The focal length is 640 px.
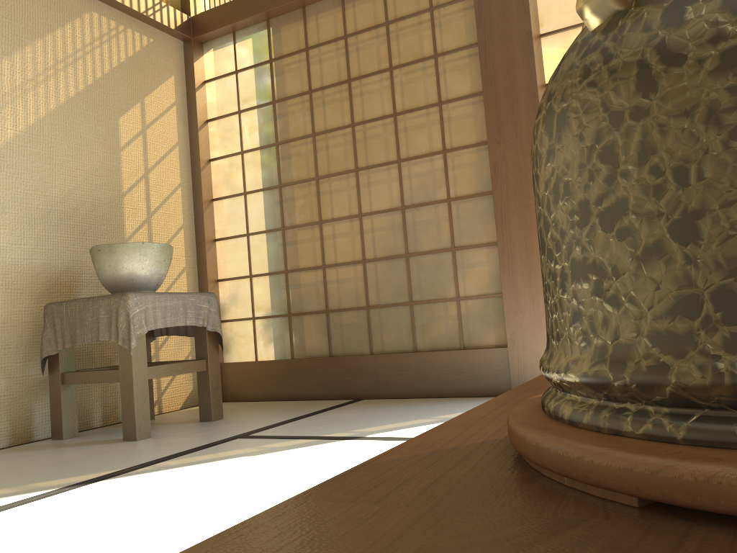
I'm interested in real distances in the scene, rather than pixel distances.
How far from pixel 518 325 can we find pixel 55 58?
259 cm

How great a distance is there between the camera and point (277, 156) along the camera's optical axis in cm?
372

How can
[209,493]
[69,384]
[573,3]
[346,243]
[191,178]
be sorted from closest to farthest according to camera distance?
[209,493] < [69,384] < [573,3] < [346,243] < [191,178]

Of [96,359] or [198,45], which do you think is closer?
[96,359]

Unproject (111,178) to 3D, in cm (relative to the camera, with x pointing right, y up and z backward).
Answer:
(-135, 52, -337)

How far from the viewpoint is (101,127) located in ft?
11.0

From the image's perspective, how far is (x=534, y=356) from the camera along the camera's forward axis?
9.55 ft

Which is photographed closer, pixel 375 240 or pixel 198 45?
pixel 375 240

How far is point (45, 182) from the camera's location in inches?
119

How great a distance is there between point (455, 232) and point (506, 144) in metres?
0.50

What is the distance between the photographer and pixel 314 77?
362cm

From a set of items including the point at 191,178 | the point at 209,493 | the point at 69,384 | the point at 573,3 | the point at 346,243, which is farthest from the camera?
the point at 191,178

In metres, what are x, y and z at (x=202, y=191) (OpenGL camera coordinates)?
(-1.01, 0.52, -3.87)

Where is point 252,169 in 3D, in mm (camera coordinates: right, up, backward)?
(-688, 637, -3804)

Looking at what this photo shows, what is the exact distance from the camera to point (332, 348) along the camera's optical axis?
3.52 metres

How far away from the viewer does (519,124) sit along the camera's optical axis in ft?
9.75

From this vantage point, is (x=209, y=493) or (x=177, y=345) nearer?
(x=209, y=493)

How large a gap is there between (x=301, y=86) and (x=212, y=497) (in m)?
2.67

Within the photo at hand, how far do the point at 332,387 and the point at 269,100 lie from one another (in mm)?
1711

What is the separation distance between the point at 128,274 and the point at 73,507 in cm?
137

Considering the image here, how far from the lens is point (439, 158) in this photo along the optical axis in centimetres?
325

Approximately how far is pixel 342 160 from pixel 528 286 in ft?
4.14

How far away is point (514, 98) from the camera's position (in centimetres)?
298
